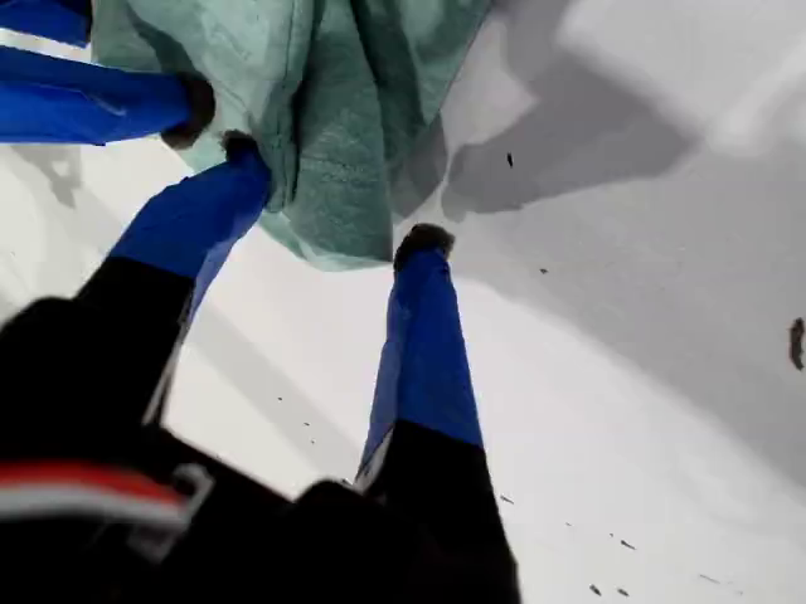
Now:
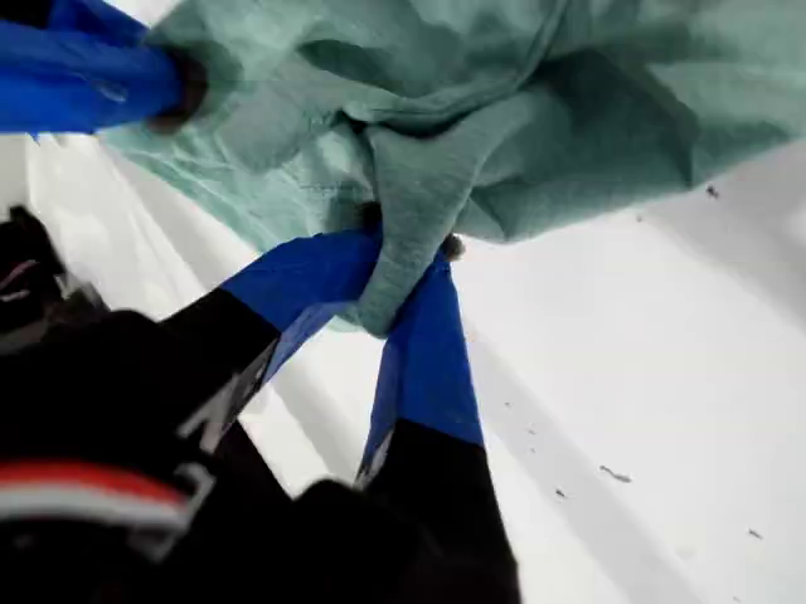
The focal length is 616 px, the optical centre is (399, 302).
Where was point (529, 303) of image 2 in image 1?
[263, 292]
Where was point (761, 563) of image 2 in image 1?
[527, 530]
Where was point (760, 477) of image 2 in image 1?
[501, 446]
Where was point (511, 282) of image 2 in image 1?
[241, 271]
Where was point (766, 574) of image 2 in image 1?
[534, 541]
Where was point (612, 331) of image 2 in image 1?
[340, 313]
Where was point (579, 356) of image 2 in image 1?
[323, 343]
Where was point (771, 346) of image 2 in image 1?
[471, 311]
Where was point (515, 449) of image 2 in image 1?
[302, 446]
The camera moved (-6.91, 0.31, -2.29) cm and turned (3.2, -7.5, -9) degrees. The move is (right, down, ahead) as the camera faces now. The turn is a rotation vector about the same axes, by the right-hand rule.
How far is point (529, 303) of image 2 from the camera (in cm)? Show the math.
In image 1: (263, 292)
Lens distortion: small
Without the rotation = (263, 292) rotated by (-3.2, 7.5, 9) degrees = (346, 312)
Parallax in x = 346 - 529 = -183 px
Pixels from centre = 346 - 399 = -53 px
Depth = (focal length * move right - pixels from centre * move ahead) / parallax = (616 * (-6.91) - (-53) * (-2.29)) / (-183) = (-4256.56 - 121.37) / (-183) = -4377.93 / (-183) = 23.9 cm
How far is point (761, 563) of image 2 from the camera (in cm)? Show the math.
In image 1: (527, 530)
Lens distortion: small
Without the rotation = (527, 530) rotated by (-3.2, 7.5, 9) degrees = (575, 603)
Parallax in x = 575 - 761 = -186 px
Pixels from centre = 575 - 399 = 176 px
Depth = (focal length * move right - pixels from centre * move ahead) / parallax = (616 * (-6.91) - 176 * (-2.29)) / (-186) = (-4256.56 - (-403.04)) / (-186) = -3853.52 / (-186) = 20.7 cm
